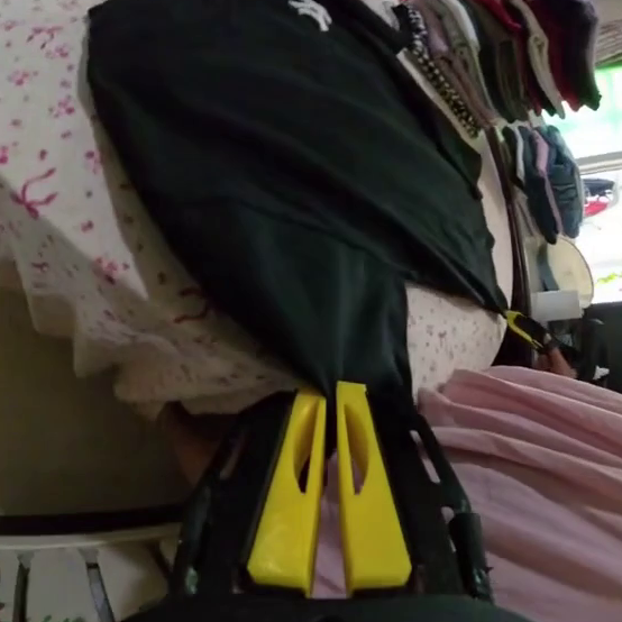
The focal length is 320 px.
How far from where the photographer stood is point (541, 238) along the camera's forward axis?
1067mm

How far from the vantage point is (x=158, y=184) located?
0.17 meters

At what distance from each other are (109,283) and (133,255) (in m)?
0.02

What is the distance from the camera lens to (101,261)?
0.495ft

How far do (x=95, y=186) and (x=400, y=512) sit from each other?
0.21m

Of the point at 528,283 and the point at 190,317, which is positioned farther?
the point at 528,283

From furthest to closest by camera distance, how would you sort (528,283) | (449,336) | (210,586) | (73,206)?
(528,283)
(449,336)
(73,206)
(210,586)

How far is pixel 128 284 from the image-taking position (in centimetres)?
16.0

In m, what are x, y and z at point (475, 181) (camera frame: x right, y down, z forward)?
(0.341, -0.295, 0.611)

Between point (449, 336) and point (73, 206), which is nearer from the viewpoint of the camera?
point (73, 206)

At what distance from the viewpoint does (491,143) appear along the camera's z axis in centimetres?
97.8

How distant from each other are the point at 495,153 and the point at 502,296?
697 millimetres

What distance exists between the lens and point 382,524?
0.199 ft

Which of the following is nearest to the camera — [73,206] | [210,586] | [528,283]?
[210,586]

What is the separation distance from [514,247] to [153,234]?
102.2cm

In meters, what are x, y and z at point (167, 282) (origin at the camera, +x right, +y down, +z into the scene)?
(-0.081, -0.019, 0.174)

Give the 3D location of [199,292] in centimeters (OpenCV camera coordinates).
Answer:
(-6.5, -1.3, 18.3)

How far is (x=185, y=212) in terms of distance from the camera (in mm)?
170

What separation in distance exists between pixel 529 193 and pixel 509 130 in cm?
26.2

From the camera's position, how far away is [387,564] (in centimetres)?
5.1

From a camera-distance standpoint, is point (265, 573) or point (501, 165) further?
point (501, 165)

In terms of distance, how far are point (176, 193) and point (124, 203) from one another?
0.103ft

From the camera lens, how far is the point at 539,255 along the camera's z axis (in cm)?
106.4
